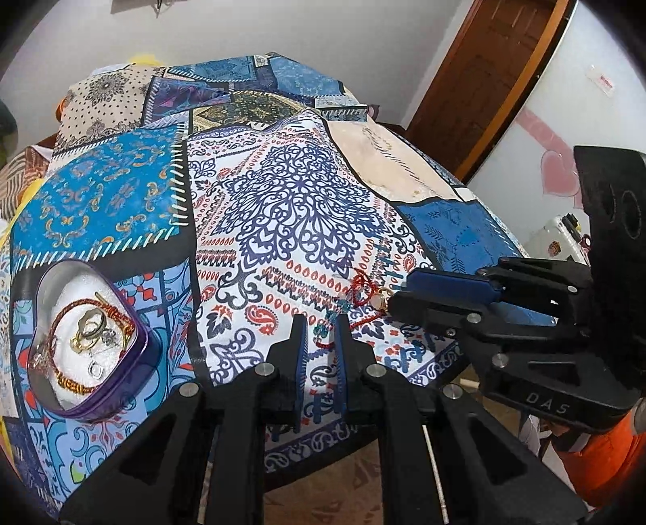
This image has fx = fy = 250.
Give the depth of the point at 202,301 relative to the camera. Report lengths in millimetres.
about 123mm
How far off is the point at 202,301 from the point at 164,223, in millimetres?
about 102mm
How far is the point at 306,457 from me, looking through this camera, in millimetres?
about 78mm
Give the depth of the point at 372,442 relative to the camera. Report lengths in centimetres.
about 8.5cm
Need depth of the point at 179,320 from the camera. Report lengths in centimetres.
about 12.8cm
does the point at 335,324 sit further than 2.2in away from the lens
yes
